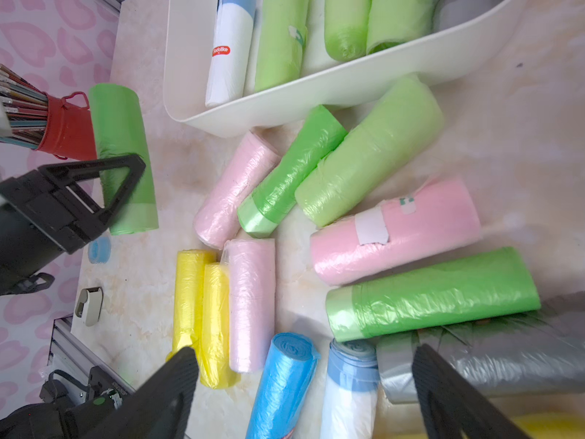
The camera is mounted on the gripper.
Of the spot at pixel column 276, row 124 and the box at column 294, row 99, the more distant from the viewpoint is the spot at pixel column 276, row 124.
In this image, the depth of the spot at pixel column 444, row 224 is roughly 173 mm.
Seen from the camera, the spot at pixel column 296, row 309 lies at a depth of 280 mm.
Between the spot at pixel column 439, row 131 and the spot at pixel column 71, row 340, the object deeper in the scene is the spot at pixel column 71, row 340.
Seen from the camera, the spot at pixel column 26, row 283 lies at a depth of 203 mm.
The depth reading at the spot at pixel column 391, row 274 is 224 mm.
